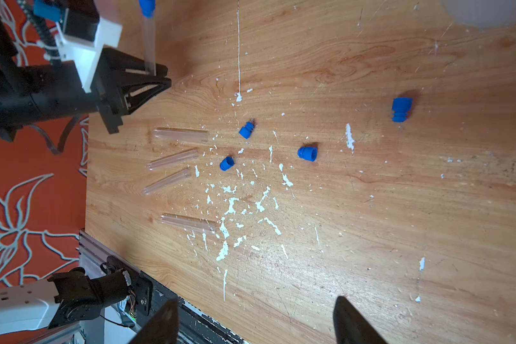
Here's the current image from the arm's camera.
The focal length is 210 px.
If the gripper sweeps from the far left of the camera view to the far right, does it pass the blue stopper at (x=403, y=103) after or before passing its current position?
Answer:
after
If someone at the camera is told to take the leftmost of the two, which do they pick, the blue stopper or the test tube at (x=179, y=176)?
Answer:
the test tube
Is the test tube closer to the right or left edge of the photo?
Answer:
left
